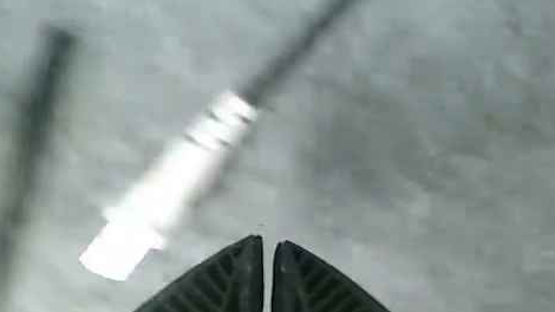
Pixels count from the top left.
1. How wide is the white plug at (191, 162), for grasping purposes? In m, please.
0.015 metres
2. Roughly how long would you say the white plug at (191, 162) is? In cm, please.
6.6 centimetres
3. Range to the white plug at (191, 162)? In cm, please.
14.2 centimetres
